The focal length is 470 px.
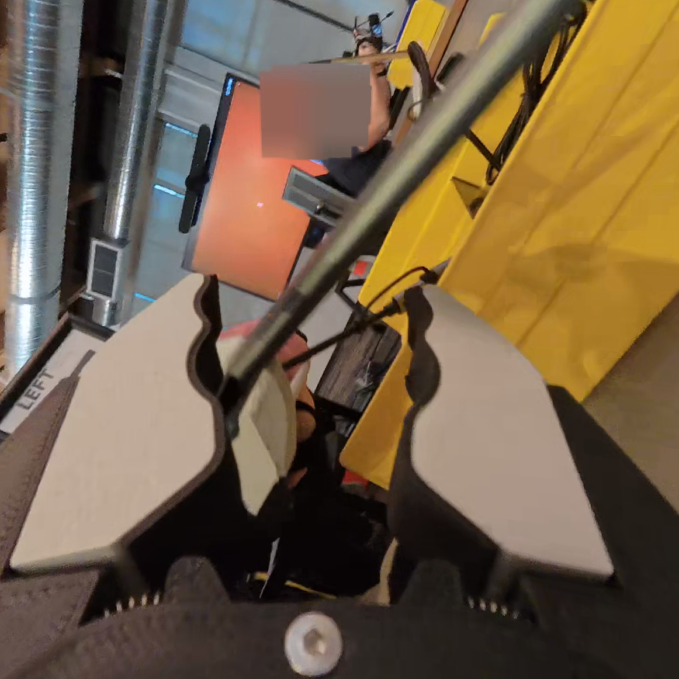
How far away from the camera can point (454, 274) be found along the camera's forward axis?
20.6 cm

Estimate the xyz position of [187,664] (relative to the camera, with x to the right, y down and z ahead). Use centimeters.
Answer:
(-1.5, 3.3, 4.8)

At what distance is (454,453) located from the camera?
0.255 feet

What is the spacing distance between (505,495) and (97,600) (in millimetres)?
56

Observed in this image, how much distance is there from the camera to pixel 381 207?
0.11m

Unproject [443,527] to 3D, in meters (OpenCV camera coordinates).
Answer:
(0.015, 0.027, 0.070)

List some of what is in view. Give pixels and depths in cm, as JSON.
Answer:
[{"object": "yellow bin", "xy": [632, 155], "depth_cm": 18.0}, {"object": "hub", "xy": [419, 137], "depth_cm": 9.9}, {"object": "orange screen", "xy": [255, 197], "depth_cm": 375.7}]

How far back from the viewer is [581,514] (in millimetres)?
70

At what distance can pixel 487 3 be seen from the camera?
103.5 cm

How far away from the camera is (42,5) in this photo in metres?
2.54

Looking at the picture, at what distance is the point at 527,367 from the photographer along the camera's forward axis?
0.10 metres

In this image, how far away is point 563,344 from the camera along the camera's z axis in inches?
8.96

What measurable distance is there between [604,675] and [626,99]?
0.601 feet
